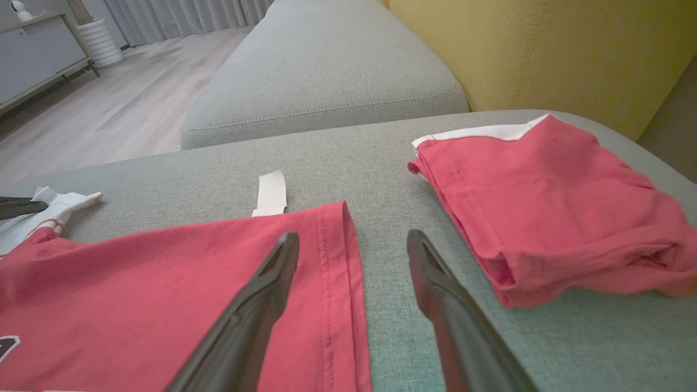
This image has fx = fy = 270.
Estimate how far from the lens the yellow backrest seen at (x=544, y=49) is. -> 36.2 centimeters
What's the distance to the red hem seen at (x=332, y=283) from the camera position? -> 16.5 centimeters
Depth of point (x=591, y=99) from the viewer? -> 40.0 centimeters
From the camera's point of view, is point (x=236, y=217) or point (x=232, y=182) farther away? -> point (x=232, y=182)
